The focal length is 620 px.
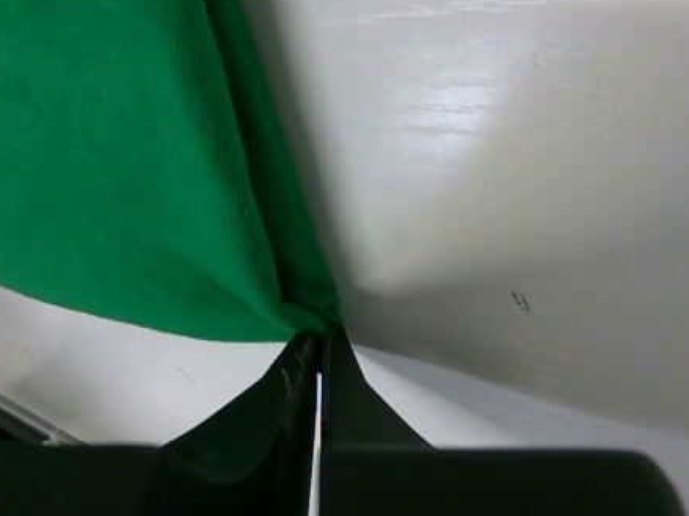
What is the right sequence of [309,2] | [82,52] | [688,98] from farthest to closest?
[82,52], [309,2], [688,98]

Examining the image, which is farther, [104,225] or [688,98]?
[104,225]

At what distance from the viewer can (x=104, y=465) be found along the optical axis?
34 mm

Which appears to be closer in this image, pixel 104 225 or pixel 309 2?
pixel 309 2

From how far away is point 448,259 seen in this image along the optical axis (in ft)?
0.388

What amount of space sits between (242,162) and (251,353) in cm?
7.9

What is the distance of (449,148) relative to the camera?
0.103 m

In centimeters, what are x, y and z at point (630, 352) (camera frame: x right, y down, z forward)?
(5.0, 1.6, 10.7)

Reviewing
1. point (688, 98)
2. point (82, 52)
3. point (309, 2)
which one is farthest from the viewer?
point (82, 52)

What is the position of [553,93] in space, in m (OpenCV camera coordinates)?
(0.030, -0.023, 0.087)

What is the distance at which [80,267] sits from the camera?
18.6 cm

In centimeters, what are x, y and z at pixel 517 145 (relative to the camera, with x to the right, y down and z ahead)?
(2.7, -1.8, 9.5)

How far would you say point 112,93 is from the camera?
0.132m

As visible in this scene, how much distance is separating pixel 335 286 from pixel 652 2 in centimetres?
8.8

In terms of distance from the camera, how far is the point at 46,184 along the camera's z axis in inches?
6.64

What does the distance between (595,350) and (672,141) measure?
44 mm

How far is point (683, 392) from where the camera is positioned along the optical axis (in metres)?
0.105

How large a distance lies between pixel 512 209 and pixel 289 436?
5.2 centimetres

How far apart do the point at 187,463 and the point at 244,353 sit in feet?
0.399

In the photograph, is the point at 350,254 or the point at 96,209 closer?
the point at 350,254

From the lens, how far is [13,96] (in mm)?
154

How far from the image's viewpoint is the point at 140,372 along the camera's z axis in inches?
10.00

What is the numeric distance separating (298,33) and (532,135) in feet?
0.143
